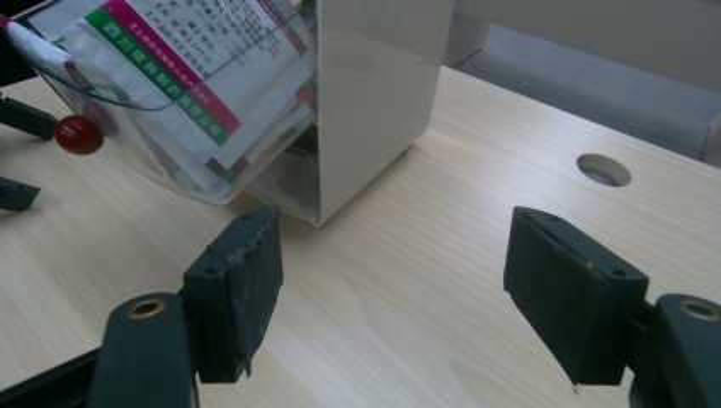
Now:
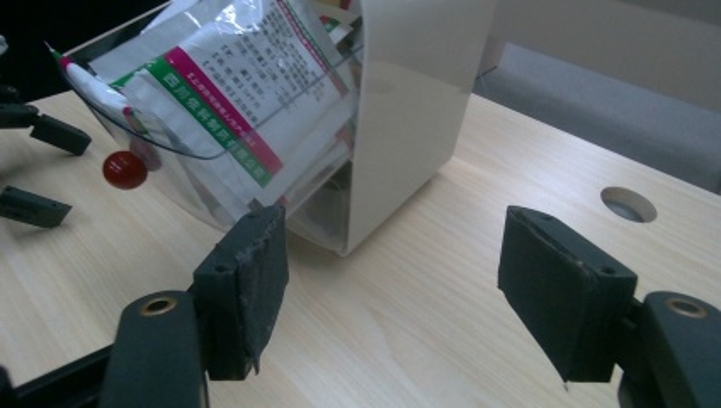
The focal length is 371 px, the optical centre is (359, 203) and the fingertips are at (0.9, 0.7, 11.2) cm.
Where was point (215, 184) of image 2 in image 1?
[169, 143]
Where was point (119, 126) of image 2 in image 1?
[65, 84]
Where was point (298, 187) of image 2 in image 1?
[259, 149]
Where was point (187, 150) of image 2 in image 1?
[136, 105]
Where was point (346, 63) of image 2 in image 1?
[302, 21]
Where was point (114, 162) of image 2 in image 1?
[67, 126]
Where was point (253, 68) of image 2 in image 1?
[201, 21]
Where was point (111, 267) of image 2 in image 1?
[83, 248]
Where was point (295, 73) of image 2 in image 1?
[247, 28]
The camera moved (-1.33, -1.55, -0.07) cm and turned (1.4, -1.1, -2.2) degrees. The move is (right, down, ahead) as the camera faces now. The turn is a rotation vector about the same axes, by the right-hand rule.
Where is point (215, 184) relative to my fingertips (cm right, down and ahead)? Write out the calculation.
Match in image 1: (169, 143)
Lens distortion: small
Corrected for the turn = (169, 143) rotated by (-1.4, 1.1, 2.2) degrees = (181, 146)
Parallax in y = 146 - 184 = -38 px
Pixels from centre = 146 - 203 = -57 px
Depth = (focal length × move down - pixels from centre × move ahead) / parallax = (371 × (-1.55) - (-57) × (-0.07)) / (-38) = (-575.05 - 3.99) / (-38) = -579.04 / (-38) = 15.2 cm
Right of the camera = (x - centre x) × depth / focal length = (215 - 359) × 15.2 / 371 = -5.9 cm
Down from the camera = (y - centre y) × depth / focal length = (184 - 203) × 15.2 / 371 = -0.8 cm
From the fingertips = (right, down, depth) - fingertips = (-5.9, -0.8, 15.2) - (0.9, 0.7, 11.2) = (-6.8, -1.5, 4.0) cm
Between the fingers? no
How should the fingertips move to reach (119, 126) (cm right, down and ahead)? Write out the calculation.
Match in image 1: (65, 84)
Lens distortion: small
Corrected for the turn = (65, 84) rotated by (-1.4, 1.1, 2.2) degrees = (83, 85)
Parallax in y = 85 - 126 = -41 px
Pixels from centre = 85 - 203 = -118 px
Depth = (focal length × move down - pixels from centre × move ahead) / parallax = (371 × (-1.55) - (-118) × (-0.07)) / (-41) = (-575.05 - 8.26) / (-41) = -583.31 / (-41) = 14.2 cm
Right of the camera = (x - centre x) × depth / focal length = (119 - 359) × 14.2 / 371 = -9.2 cm
Down from the camera = (y - centre y) × depth / focal length = (126 - 203) × 14.2 / 371 = -2.9 cm
From the fingertips = (right, down, depth) - fingertips = (-9.2, -2.9, 14.2) - (0.9, 0.7, 11.2) = (-10.1, -3.6, 3.0) cm
Between the fingers? no
